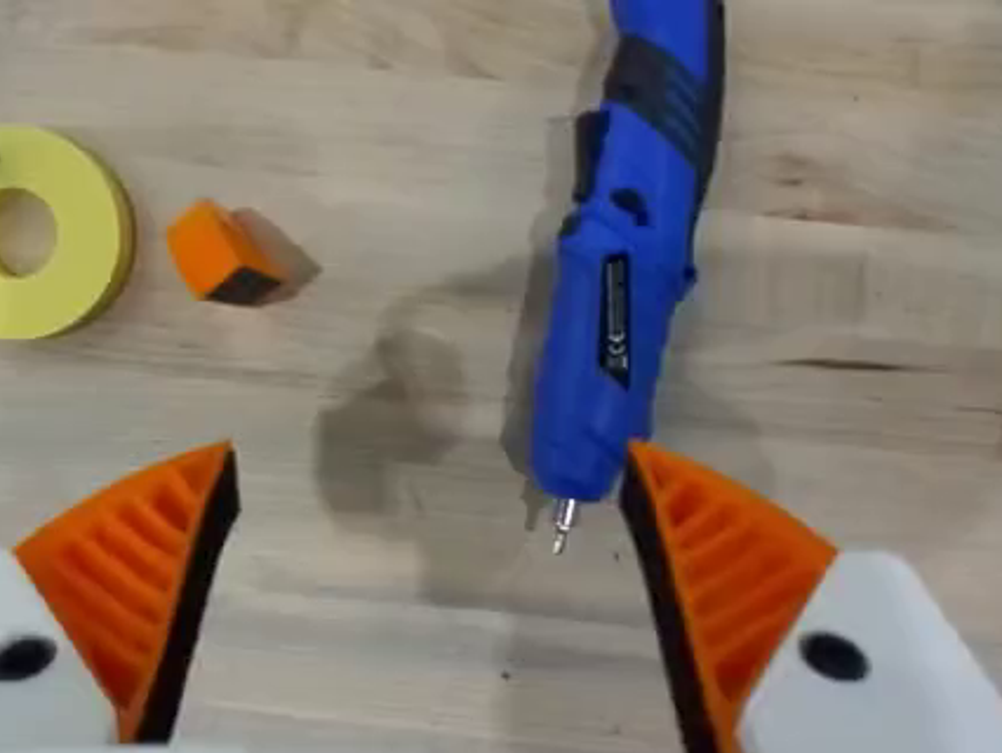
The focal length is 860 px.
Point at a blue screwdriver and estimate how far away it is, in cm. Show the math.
Location: (629, 260)
Edge pixels: (553, 261), (690, 285)
Size in the image = sqrt((690 - 553)**2 + (285 - 261)**2) = 139 px
True size ~ 5.4 cm
Depth = focal length * true size / size in the image = 860 * 5.4 / 139 = 33.4 cm
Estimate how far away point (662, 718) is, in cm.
38.6
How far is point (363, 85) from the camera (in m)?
0.365
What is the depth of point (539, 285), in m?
0.370
